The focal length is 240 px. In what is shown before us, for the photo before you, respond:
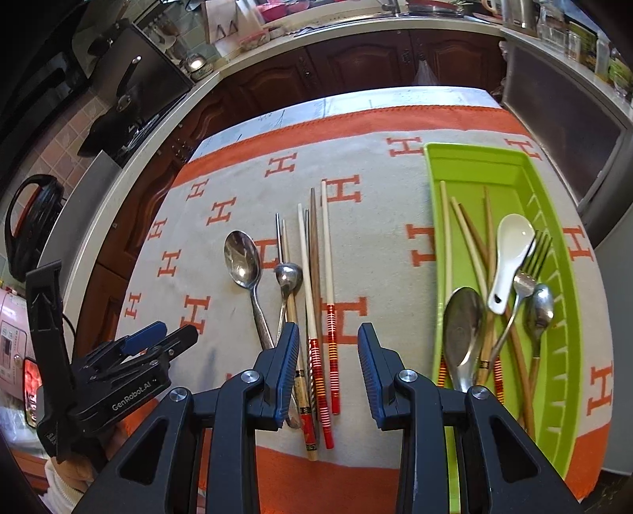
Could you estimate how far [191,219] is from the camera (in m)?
0.34

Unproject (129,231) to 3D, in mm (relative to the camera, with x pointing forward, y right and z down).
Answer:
(427, -466, -94)

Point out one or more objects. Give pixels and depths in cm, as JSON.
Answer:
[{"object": "fork", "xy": [530, 265], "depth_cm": 15.3}, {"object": "large metal spoon", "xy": [242, 257], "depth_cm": 24.1}, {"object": "white ceramic spoon", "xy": [510, 253], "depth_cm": 16.0}, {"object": "green tray", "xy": [475, 152], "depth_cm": 18.9}, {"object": "small metal spoon", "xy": [288, 275], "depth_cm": 22.2}]

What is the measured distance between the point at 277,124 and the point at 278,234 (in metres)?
0.29

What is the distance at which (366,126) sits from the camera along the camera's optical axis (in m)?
0.31

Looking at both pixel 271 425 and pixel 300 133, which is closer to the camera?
pixel 271 425

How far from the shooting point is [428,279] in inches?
7.63

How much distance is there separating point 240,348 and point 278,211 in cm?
16.2

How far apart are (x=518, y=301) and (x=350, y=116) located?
0.35m

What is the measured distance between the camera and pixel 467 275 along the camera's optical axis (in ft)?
0.60

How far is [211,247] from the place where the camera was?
29.2 centimetres

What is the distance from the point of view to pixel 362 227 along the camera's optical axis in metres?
0.23

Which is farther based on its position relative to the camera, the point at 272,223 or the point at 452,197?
the point at 272,223

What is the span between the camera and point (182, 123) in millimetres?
543

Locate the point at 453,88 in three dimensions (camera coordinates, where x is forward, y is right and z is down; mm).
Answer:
(325, 249, -361)

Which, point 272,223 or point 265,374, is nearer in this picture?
point 265,374

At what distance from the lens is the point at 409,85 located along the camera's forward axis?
0.68m

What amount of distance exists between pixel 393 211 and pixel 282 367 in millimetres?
195
